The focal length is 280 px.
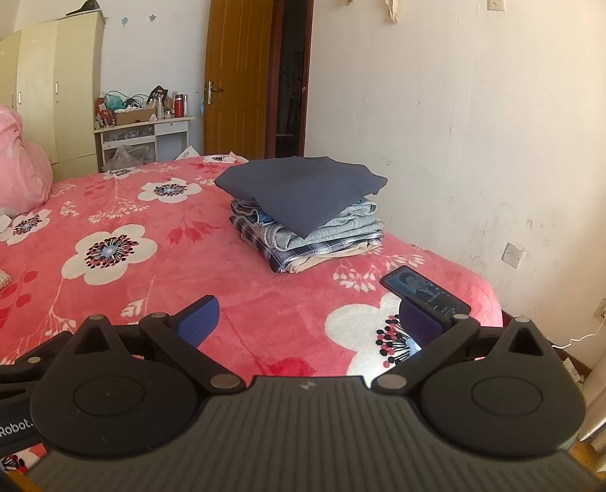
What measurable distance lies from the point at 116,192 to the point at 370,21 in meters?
1.609

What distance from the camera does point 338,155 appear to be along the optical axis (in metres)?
1.870

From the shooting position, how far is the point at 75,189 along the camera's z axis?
894mm

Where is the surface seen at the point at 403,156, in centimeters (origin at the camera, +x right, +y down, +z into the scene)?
(50.4, -40.7, 140.4)

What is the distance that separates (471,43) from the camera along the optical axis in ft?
2.894

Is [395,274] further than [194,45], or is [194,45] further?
[194,45]

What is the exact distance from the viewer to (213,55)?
6.402 feet

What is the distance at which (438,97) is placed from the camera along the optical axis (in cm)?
112.6

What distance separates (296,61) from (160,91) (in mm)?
1509

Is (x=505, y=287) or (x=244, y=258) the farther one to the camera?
(x=505, y=287)

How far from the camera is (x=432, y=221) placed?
1337mm

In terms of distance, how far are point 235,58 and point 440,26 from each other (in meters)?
1.830

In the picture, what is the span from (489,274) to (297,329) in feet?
3.679

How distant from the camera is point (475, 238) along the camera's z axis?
45.01 inches

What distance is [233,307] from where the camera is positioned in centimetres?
40.9

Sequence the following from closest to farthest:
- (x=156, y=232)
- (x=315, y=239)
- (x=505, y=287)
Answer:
(x=315, y=239), (x=156, y=232), (x=505, y=287)

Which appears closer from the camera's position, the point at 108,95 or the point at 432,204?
the point at 432,204

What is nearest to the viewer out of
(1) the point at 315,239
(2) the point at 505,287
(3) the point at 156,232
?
(1) the point at 315,239

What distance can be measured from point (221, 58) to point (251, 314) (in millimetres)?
2388

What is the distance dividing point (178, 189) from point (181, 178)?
14.8 cm

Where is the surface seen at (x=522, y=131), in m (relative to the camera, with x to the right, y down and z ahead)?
(0.864, -0.409, 0.837)

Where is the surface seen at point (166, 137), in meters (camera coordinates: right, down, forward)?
(-1.191, -0.802, 2.062)

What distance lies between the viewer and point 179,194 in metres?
0.856
